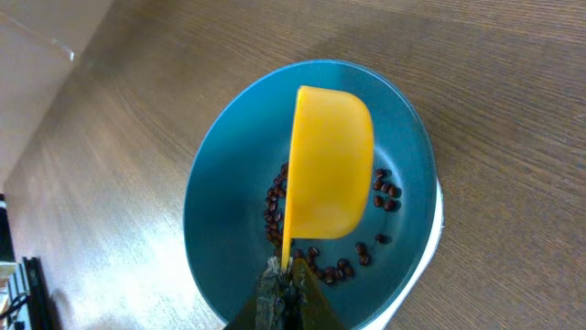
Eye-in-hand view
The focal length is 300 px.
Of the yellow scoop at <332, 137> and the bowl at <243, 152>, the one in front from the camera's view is the yellow scoop.
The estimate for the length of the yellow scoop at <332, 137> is 53 mm.
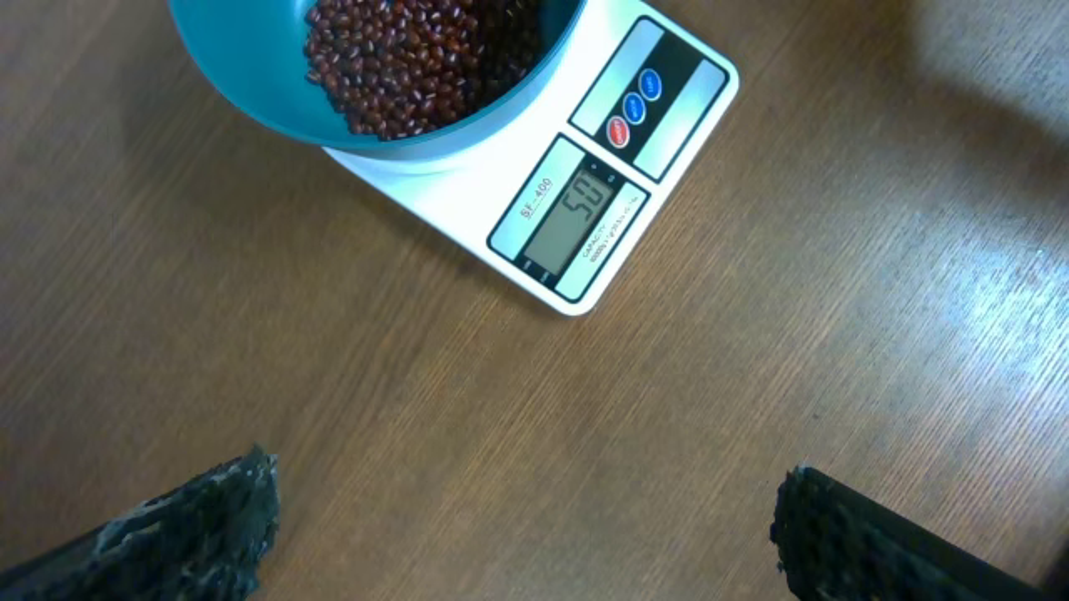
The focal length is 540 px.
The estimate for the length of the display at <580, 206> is 52 mm.
